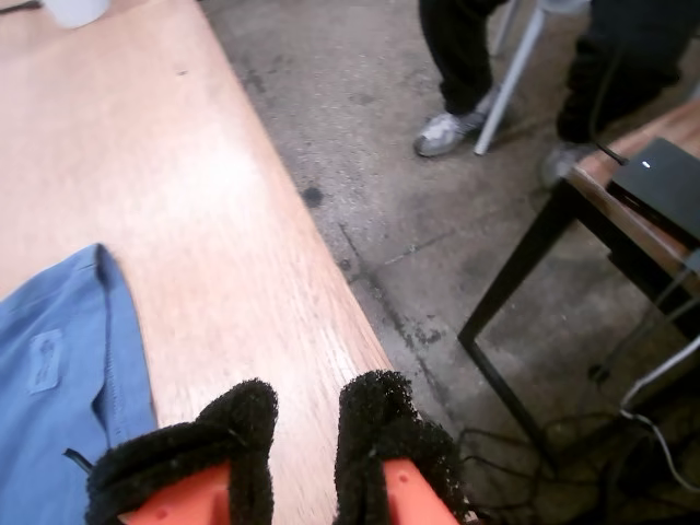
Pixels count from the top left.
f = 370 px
What distance separates the point at pixel column 55, row 362 from the spot at pixel column 263, row 371, in inches? Round it. 5 in
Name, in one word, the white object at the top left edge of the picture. Cup
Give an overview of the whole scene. A light wooden table fills the left side, with blue fabric on it and black fuzzy gripper fingers with orange parts reaching in from the bottom. Beyond the table is a worn grey concrete floor, where the legs of a person in dark trousers and light shoes can be seen. On the right, a black device sits on another wooden surface with a dark metal frame, with cables hanging around it.
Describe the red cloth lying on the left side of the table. The cloth on the left side of the table is blue, not red, and has a small rectangular patch on it.
